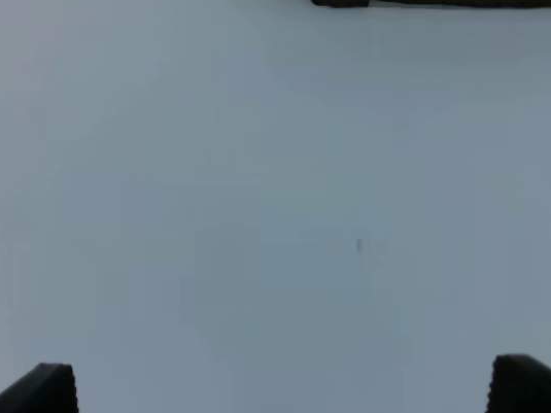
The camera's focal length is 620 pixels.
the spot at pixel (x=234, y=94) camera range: 47.7 cm.
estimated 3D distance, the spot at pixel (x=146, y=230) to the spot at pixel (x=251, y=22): 18.4 cm.
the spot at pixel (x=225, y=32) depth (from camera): 49.3 cm.
